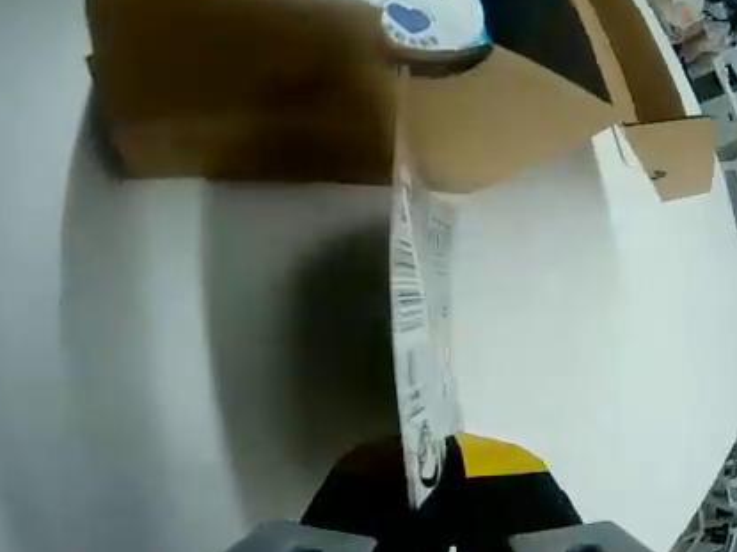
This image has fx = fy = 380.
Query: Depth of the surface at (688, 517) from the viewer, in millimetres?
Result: 268
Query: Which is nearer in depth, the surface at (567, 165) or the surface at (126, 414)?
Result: surface at (126, 414)
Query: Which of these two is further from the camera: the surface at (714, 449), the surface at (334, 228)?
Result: surface at (714, 449)
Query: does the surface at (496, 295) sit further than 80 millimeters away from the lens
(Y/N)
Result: Y.
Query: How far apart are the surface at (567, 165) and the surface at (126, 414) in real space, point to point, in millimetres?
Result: 292
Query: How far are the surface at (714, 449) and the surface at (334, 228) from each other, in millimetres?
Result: 595
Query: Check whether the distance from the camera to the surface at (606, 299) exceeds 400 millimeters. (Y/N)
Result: N.
